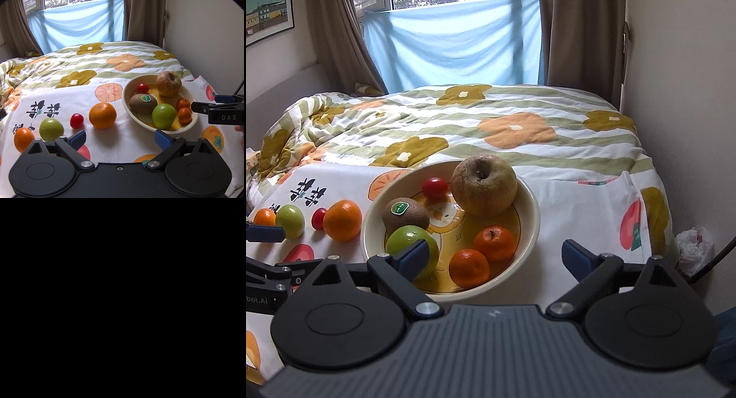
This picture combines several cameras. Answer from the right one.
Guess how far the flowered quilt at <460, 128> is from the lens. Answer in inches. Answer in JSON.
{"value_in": 33}
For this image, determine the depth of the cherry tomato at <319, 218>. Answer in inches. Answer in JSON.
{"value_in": 10}
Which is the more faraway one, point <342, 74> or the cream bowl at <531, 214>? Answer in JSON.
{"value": "point <342, 74>"}
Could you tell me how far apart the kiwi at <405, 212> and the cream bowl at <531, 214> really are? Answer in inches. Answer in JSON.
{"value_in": 5}
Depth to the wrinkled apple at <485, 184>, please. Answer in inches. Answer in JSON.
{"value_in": 9}
